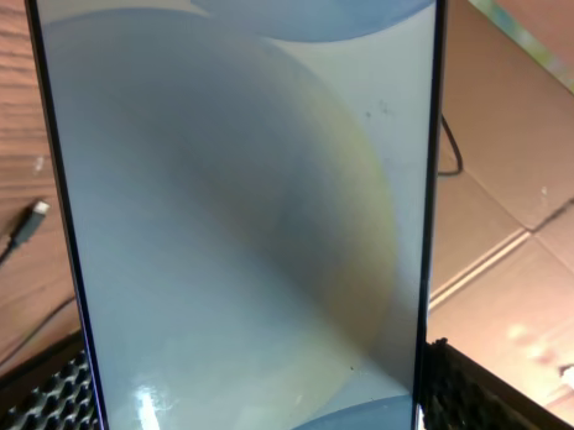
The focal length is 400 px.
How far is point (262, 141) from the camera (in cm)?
7.6
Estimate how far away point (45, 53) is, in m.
0.069
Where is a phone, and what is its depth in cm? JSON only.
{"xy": [243, 110], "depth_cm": 7.4}
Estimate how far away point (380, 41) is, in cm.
7.0
